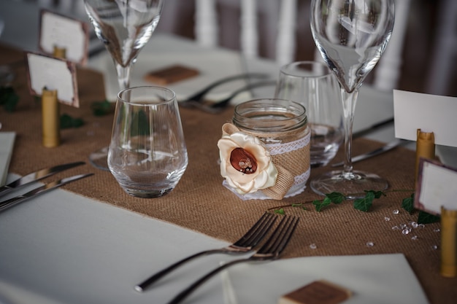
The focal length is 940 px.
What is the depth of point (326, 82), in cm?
97.4
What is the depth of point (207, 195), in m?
0.915
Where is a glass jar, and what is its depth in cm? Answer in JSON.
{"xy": [279, 135], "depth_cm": 88.1}
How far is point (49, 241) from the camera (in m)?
0.832
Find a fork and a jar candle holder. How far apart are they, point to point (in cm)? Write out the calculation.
Fork: pixel (230, 248), depth ≈ 80.9 cm
Jar candle holder: pixel (266, 149), depth ≈ 86.5 cm
Difference across the image ≈ 9.2 cm
Depth difference = 86.5 − 80.9 = 5.6 cm
Total distance = √(difference across the image² + depth difference²) = √(9.2² + 5.6²) = 10.8 cm
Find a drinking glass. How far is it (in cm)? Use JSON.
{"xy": [147, 142], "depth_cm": 87.5}
